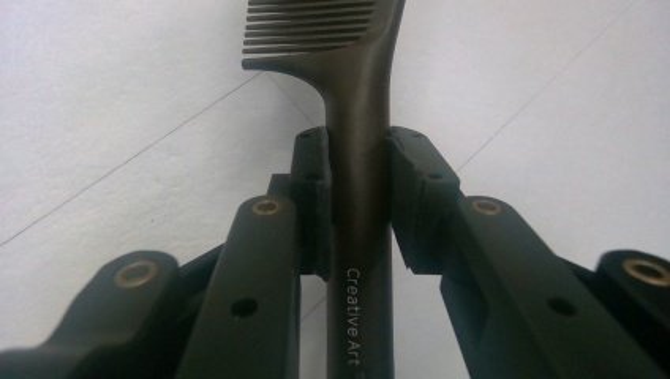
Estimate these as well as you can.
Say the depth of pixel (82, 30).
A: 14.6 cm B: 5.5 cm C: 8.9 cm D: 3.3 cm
A
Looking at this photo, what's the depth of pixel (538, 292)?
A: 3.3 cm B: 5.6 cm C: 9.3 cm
B
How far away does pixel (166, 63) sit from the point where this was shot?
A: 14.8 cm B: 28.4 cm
A
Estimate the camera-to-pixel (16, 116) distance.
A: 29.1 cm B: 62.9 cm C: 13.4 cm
C
